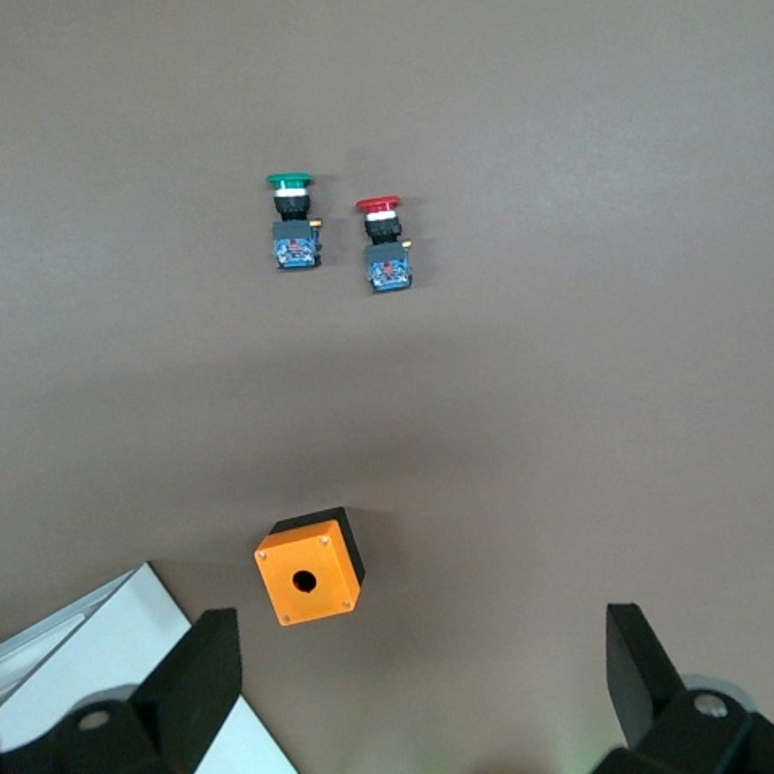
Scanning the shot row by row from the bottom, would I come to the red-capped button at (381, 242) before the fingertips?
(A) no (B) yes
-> (A) no
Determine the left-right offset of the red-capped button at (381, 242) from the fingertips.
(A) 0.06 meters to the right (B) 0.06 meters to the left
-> (B) 0.06 meters to the left
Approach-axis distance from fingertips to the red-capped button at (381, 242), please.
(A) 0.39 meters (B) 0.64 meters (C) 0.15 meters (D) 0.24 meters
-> (A) 0.39 meters
